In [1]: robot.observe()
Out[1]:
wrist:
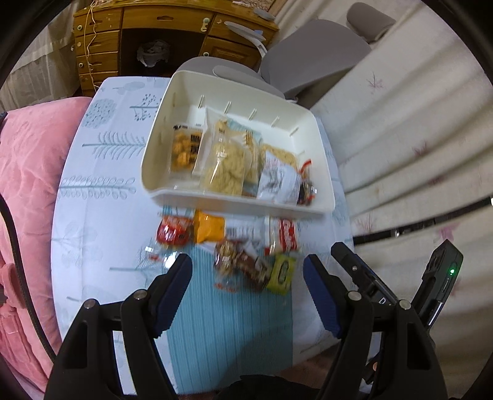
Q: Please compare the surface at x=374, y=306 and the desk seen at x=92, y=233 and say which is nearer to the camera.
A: The surface at x=374, y=306.
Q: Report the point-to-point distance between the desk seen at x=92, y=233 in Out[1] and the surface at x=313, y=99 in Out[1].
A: Around 74 cm.
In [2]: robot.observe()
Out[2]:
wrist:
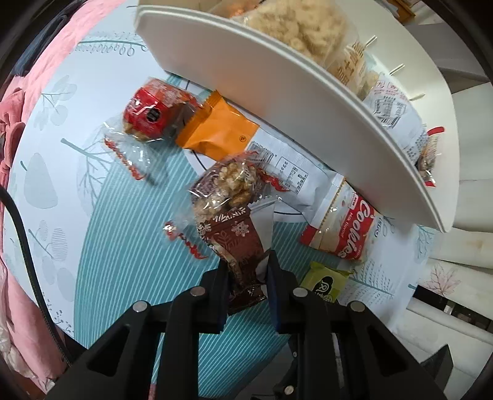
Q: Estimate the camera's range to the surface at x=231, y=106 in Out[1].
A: Around 37 cm.
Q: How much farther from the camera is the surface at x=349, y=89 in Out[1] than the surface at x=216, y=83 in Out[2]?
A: 30 cm.
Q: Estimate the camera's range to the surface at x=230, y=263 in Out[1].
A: Around 27 cm.
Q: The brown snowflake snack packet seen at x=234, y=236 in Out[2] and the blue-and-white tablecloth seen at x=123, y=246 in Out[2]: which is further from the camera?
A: The blue-and-white tablecloth.
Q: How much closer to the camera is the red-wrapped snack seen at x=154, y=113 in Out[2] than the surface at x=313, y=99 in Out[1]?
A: 46 cm.
